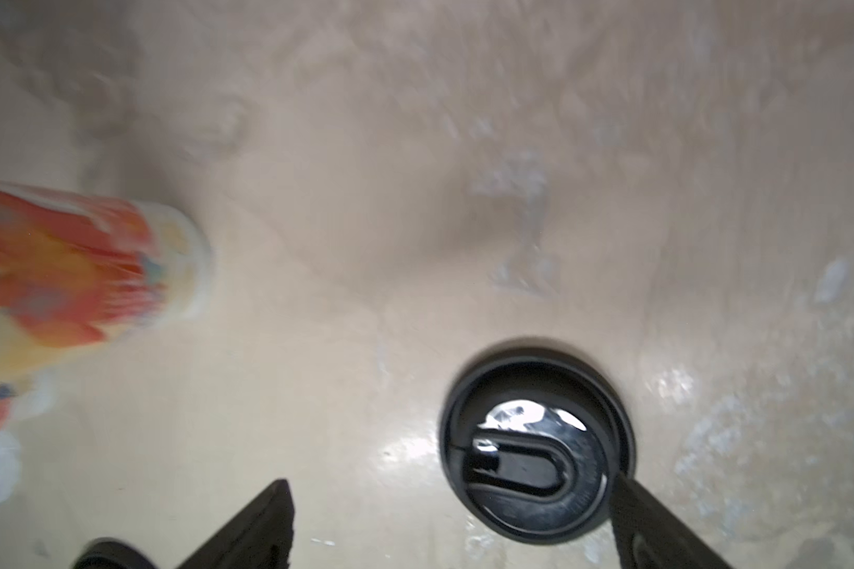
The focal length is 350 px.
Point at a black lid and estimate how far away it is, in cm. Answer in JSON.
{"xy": [535, 429], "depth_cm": 15.2}
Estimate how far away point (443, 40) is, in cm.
14.7
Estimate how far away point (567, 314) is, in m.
0.16
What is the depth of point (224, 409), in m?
0.21
